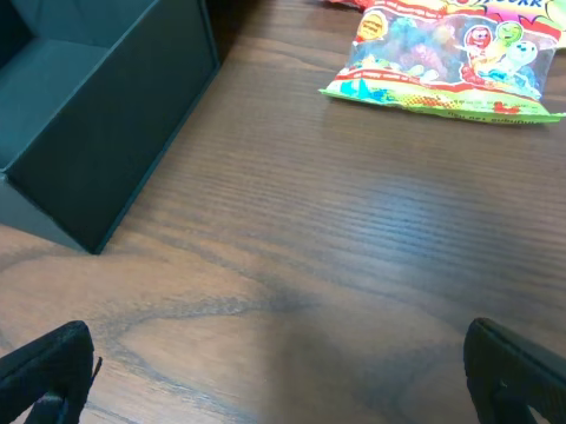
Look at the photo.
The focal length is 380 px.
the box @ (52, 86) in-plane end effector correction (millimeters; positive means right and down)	-179, -35
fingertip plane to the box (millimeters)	247
